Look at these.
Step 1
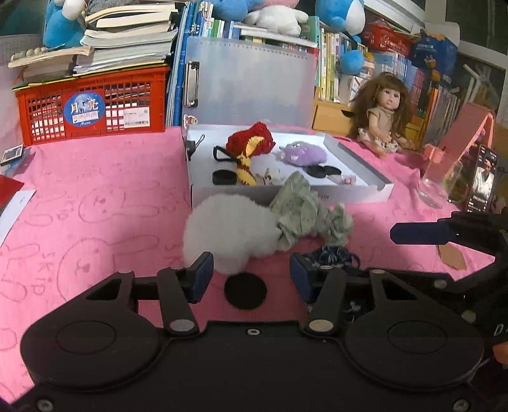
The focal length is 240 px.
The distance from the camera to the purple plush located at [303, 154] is 37.6 centimeters.
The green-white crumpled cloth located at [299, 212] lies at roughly 21.0 centimeters from the camera.
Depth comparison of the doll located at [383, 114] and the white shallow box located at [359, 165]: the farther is the doll.
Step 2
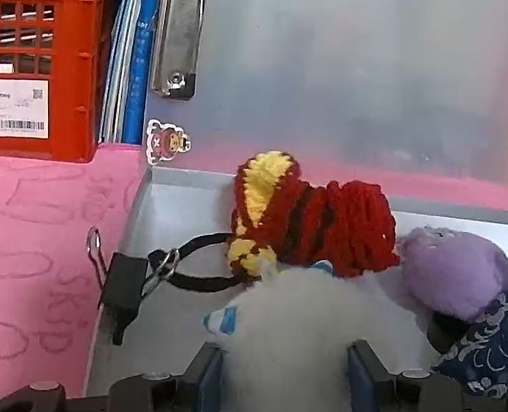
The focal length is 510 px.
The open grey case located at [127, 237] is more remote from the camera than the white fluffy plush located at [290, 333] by 8.6 centimeters.
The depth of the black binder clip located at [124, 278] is 19.6 centimeters.
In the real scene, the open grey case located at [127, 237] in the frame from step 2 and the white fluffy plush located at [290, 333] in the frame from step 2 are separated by 11.3 centimeters, point to point.
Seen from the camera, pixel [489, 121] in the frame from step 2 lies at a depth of 39.1 centimeters.
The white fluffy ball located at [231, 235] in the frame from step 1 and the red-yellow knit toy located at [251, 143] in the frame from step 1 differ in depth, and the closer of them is the white fluffy ball.
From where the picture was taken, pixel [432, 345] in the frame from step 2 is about 22.9 centimeters away.
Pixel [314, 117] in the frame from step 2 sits 37.3 centimeters from the camera.
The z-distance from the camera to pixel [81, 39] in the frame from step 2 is 31.8 centimeters.
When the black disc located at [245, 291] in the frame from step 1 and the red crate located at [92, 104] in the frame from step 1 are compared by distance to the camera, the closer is the black disc.
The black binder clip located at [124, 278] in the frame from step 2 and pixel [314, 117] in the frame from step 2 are 22.2 centimeters apart.
